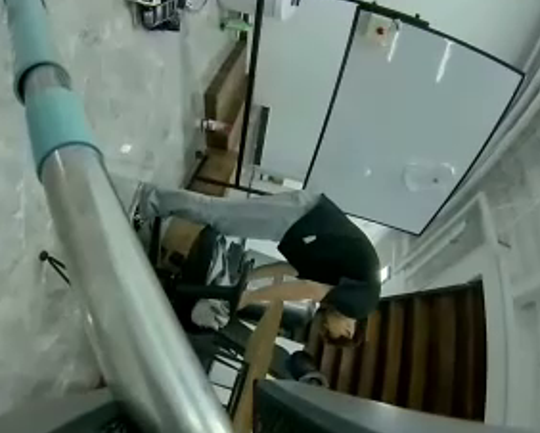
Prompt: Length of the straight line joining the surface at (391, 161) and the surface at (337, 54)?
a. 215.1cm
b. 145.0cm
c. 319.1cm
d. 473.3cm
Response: b

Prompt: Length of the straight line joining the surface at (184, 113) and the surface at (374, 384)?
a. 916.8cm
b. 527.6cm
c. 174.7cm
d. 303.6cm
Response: d

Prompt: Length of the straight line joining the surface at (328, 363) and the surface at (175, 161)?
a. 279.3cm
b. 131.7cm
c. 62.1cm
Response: a

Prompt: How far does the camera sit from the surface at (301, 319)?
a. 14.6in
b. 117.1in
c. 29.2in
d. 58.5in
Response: b

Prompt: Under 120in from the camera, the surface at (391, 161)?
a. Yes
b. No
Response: a

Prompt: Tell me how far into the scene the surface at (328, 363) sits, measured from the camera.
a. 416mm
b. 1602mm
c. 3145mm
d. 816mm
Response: c

